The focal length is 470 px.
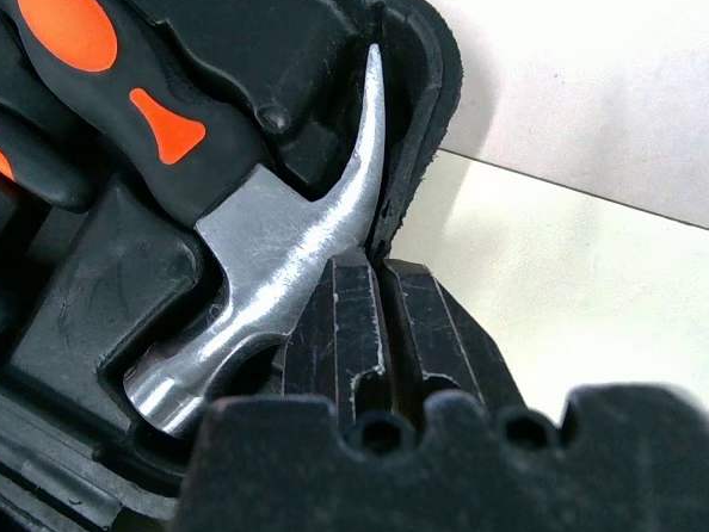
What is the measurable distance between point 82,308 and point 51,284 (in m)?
0.011

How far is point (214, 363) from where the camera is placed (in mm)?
110

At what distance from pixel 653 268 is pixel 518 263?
0.114 feet

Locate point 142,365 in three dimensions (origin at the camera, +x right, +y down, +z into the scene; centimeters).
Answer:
(-5.1, 2.4, 11.3)

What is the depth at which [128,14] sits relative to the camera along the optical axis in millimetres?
116

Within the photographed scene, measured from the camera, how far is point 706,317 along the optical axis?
12.4 centimetres

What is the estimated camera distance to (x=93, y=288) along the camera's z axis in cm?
11.4

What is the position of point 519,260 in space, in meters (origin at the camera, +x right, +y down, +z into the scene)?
(0.047, -0.002, 0.137)

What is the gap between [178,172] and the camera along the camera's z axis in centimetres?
11.4

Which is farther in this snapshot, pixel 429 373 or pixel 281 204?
pixel 281 204

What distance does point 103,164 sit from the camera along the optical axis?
0.124 m

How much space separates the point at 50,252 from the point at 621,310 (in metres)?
0.152

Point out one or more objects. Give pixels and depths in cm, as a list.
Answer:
- hammer (263,271): 11.1 cm

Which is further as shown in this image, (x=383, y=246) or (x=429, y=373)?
(x=383, y=246)

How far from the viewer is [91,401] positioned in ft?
0.368

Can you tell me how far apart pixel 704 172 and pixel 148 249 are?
0.472 feet

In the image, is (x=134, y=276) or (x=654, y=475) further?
(x=134, y=276)

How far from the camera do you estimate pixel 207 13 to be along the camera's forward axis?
0.397 ft
